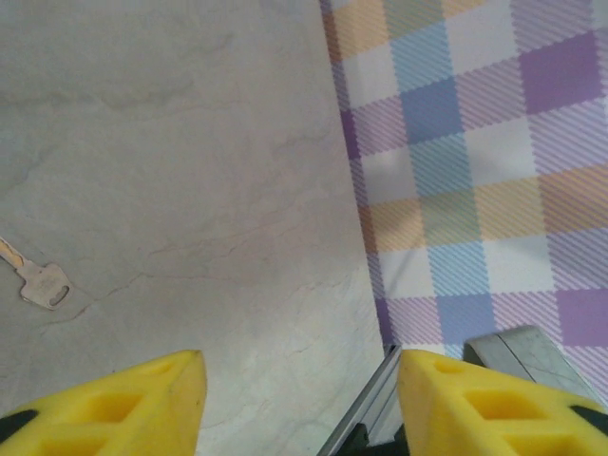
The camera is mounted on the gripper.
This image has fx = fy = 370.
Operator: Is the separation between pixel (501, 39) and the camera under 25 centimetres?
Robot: no
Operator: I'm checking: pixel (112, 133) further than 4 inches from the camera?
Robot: yes
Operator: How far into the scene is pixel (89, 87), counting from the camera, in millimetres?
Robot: approximately 243 millimetres
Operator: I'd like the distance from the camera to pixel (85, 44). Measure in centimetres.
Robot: approximately 24.4 centimetres
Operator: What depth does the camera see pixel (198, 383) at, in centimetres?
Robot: approximately 8.7 centimetres
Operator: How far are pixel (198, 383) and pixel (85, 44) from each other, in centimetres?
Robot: approximately 25.2 centimetres
